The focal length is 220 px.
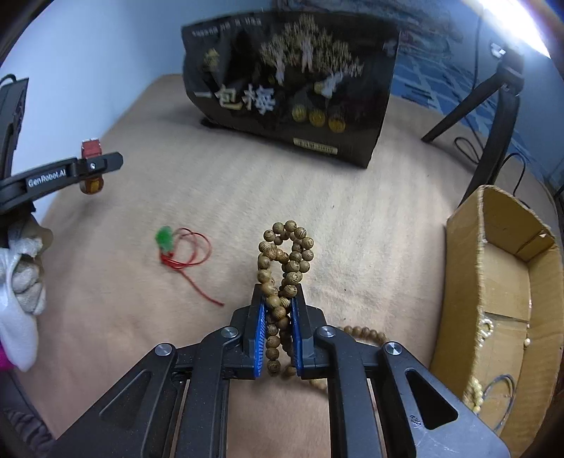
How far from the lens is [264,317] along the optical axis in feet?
0.34

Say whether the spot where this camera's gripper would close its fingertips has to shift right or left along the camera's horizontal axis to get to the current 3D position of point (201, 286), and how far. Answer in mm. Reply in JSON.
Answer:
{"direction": "left", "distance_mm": 61}

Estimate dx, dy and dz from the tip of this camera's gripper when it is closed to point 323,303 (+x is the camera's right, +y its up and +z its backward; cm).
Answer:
(3.1, -1.3, -1.8)

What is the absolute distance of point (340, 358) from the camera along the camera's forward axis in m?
0.06

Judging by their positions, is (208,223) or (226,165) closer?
(208,223)

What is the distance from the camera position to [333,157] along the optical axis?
211mm

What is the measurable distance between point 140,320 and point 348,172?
0.777ft

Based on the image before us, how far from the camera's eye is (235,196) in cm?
19.7

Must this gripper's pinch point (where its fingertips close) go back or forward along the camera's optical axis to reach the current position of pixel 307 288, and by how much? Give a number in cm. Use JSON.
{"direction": "forward", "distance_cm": 2.4}

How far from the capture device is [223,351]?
6.9 centimetres

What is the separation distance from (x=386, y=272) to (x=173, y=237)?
184mm

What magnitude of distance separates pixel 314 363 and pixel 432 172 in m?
0.24

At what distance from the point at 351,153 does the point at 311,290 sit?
0.13 meters

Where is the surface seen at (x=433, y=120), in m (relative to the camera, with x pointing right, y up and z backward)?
(0.253, 0.185, -0.248)

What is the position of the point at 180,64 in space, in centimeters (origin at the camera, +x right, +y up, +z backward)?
(-25.5, 44.5, -39.4)

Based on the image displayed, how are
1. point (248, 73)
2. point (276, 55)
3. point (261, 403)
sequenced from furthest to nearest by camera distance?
1. point (248, 73)
2. point (276, 55)
3. point (261, 403)

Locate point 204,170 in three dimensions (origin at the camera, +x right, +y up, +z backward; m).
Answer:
(-0.079, 0.069, -0.218)

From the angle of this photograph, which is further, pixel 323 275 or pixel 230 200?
pixel 230 200

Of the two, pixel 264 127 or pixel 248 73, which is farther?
pixel 264 127

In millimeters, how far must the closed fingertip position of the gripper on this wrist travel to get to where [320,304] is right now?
36

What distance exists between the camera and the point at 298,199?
0.19 m

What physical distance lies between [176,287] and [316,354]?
0.13 m

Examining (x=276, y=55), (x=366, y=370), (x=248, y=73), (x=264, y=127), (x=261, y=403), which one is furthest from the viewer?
(x=264, y=127)

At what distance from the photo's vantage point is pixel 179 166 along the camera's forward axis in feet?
0.74

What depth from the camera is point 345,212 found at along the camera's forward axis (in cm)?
18.0

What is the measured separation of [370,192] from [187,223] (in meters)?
0.17

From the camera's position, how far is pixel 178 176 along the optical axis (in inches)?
8.60
